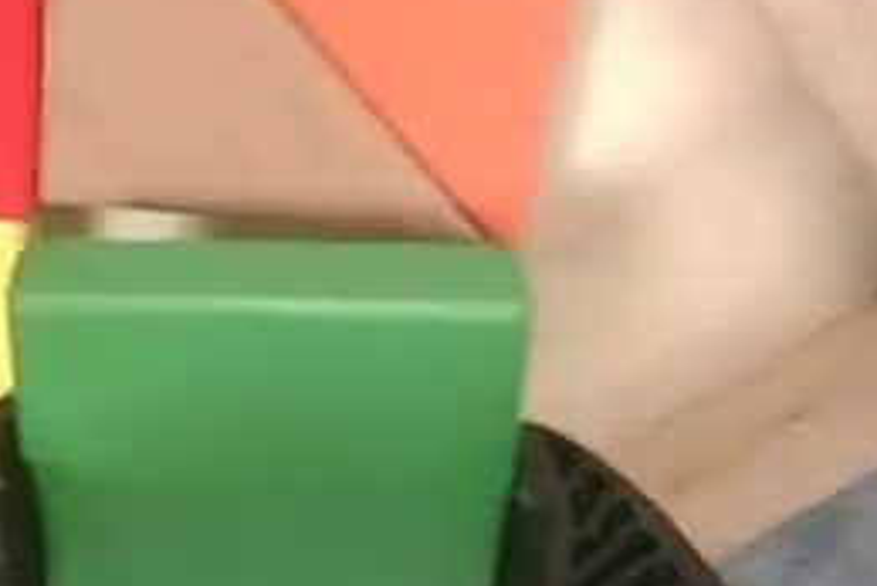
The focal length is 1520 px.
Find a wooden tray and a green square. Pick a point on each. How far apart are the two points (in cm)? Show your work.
Wooden tray: at (807, 255), depth: about 12.9 cm
Green square: at (265, 425), depth: about 11.5 cm
Gap across the image: about 4.7 cm
Depth gap = 12.9 - 11.5 = 1.4 cm
Straight-line distance = sqrt(gap across the image^2 + depth gap^2) = sqrt(4.7^2 + 1.4^2) = 4.9 cm
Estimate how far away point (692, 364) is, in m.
0.135
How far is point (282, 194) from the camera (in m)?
0.121
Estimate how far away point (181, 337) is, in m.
0.112
